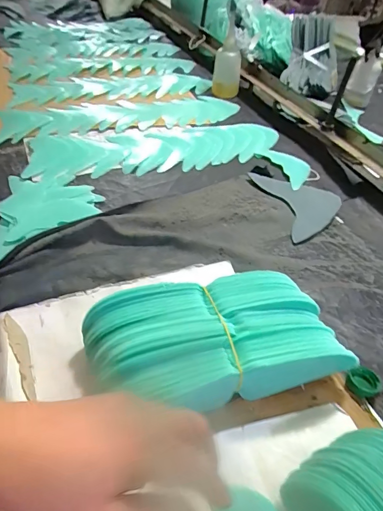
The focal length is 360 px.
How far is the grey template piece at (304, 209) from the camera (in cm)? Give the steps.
Edge pixels: (252, 172), (300, 244)
Actual size ≈ 14.1 cm
Apparent size = √((300 − 252)² + (244 − 172)²) = 87 px
Distance = focal length × actual size ÷ apparent size = 360 × 14.1 ÷ 87 = 58.3 cm
